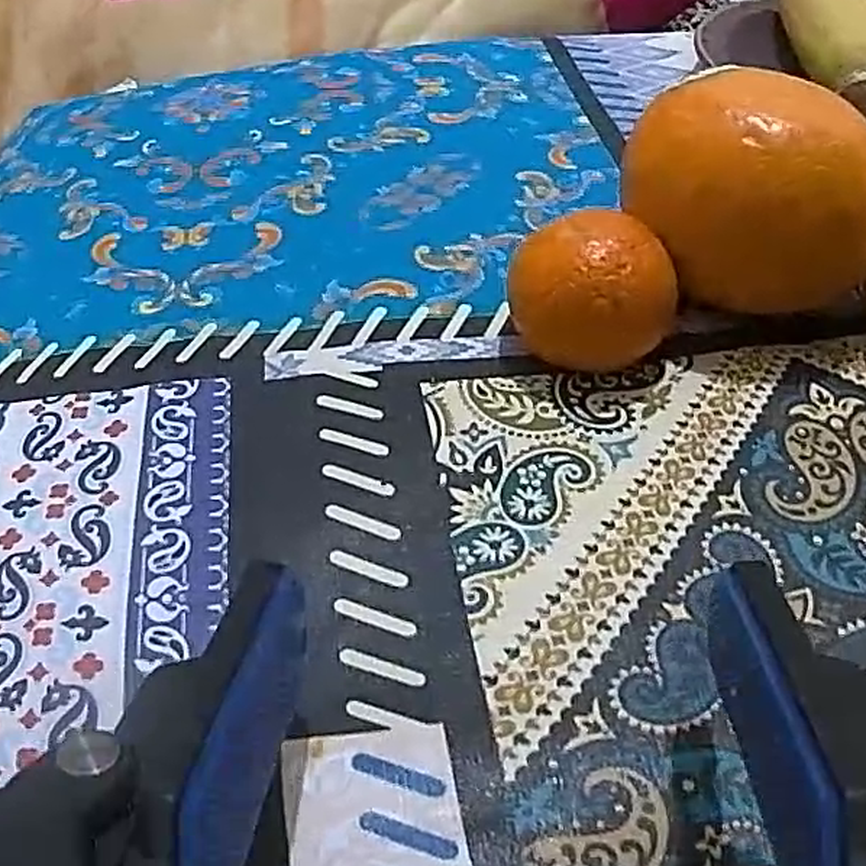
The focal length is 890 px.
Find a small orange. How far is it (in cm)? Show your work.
Position in the image: (593, 281)
Edge pixels: (512, 312), (673, 271)
Size in pixels = sqrt((673 - 512)**2 + (312 - 271)**2) = 166 px
Physical size ~ 3.6 cm
Depth = focal length * physical size / size in pixels = 890 * 3.6 / 166 = 19.3 cm
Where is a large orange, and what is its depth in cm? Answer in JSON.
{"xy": [762, 177], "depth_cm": 18.3}
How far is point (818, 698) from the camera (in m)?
0.086
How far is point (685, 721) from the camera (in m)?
0.134
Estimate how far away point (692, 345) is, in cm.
20.7
